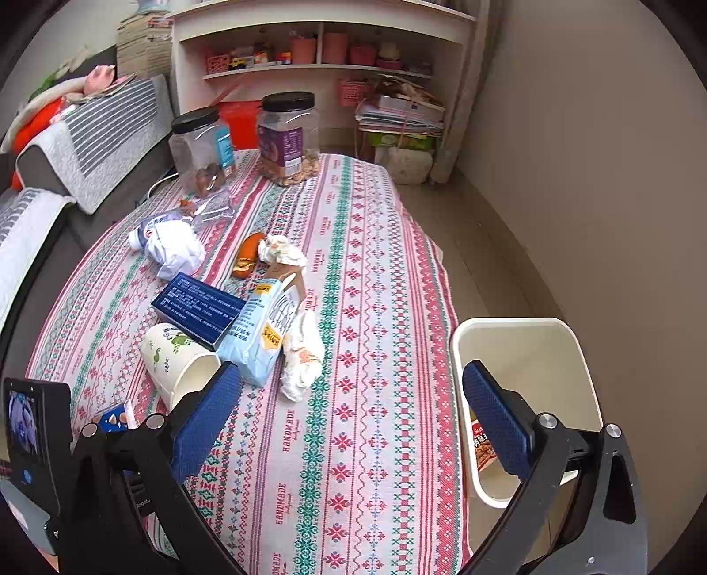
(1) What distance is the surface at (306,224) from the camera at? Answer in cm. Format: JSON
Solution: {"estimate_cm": 40.6}
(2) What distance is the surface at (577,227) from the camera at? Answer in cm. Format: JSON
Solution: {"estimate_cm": 49.9}
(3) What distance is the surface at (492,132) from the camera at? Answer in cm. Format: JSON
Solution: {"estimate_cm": 77.7}
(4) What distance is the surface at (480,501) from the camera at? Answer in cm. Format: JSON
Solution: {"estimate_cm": 18.2}
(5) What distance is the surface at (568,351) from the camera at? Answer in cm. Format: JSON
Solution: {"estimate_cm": 30.6}
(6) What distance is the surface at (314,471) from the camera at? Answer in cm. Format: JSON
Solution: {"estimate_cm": 19.6}
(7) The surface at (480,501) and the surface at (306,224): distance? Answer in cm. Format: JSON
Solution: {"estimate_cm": 42.6}
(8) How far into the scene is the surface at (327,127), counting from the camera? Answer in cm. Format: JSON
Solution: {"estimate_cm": 118.3}
